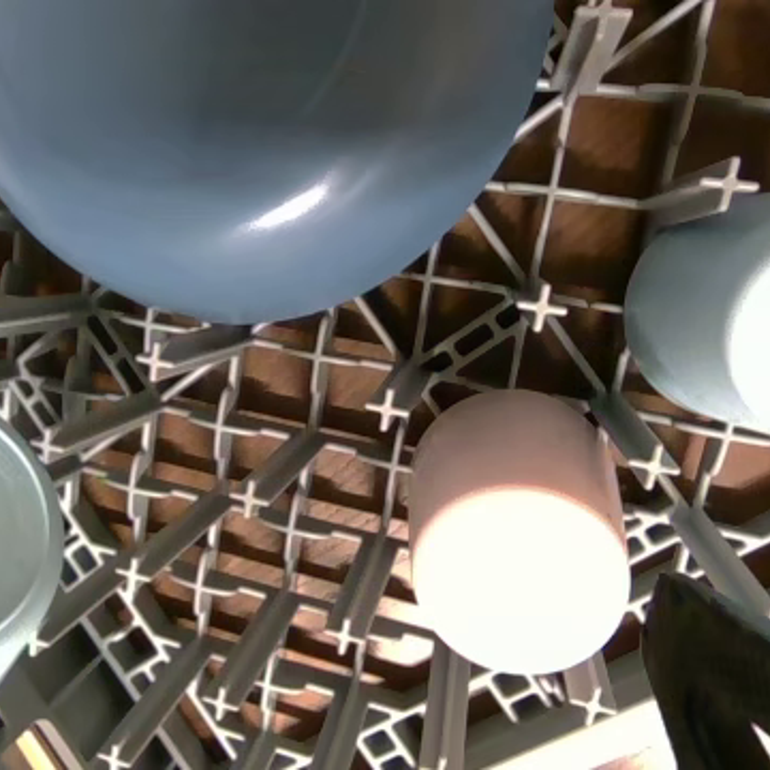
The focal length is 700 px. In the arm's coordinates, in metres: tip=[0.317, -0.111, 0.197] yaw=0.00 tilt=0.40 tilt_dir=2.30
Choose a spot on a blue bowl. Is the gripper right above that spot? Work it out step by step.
Blue bowl: at (238, 148)
Going straight down, the gripper lands at: (421, 407)
Offset right in the picture ≈ -0.042 m
Offset up in the picture ≈ 0.084 m
Picture right, in the arm's axes = (cos(yaw), sin(yaw)) = (cos(0.00), sin(0.00)) = (1.000, 0.000)
Picture up, in the arm's axes = (-sin(yaw), cos(yaw)) = (0.000, 1.000)
Move = offset right × picture right + offset up × picture up = -0.042 × (1.000, 0.000) + 0.084 × (0.000, 1.000) = (-0.042, 0.084) m
Target = tip + move = (0.317, -0.111) + (-0.042, 0.084) = (0.275, -0.027) m
Distance to move = √((-0.042)² + 0.084²) = 0.094 m
Lined up (within 0.02 m)? 0.094 ≥ 0.02, so no
